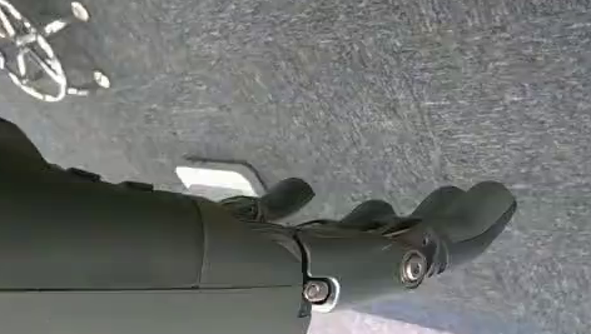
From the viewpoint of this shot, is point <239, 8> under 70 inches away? Yes
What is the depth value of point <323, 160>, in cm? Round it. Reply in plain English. Seen from the camera, point <323, 160> lies at a depth of 110 centimeters.
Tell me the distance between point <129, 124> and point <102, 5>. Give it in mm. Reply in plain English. The direct distance between point <129, 124> and point <102, 5> works out to 381 millimeters.
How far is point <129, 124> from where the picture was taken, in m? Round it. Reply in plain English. The range from the camera to point <129, 124> is 1.46 meters.
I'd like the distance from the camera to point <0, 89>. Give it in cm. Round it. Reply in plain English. The camera sees point <0, 89> at a depth of 177 centimeters.
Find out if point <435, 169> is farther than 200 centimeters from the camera No
